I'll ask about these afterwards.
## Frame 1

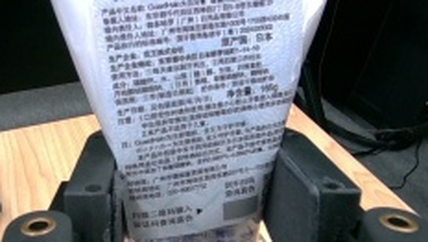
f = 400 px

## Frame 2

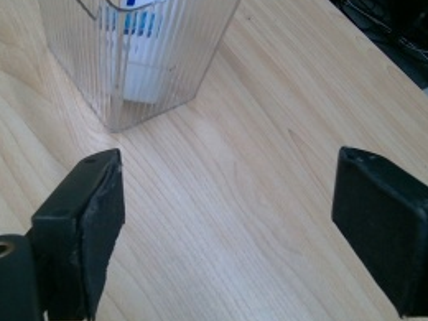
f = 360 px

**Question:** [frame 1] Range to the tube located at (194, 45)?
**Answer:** about 7.5 centimetres

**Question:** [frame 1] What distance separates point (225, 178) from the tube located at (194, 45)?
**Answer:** about 3.0 centimetres

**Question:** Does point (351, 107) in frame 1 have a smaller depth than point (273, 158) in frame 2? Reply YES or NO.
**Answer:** NO

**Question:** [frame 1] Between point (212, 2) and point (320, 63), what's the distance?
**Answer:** about 157.8 centimetres

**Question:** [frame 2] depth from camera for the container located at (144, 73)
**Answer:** about 20.7 centimetres

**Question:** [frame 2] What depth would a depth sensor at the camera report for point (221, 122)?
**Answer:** about 27.9 centimetres

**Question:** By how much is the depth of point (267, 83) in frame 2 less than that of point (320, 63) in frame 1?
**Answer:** 127.2 centimetres

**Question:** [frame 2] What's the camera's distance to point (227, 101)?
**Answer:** about 29.2 centimetres

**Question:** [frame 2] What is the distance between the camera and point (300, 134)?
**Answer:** about 29.6 centimetres

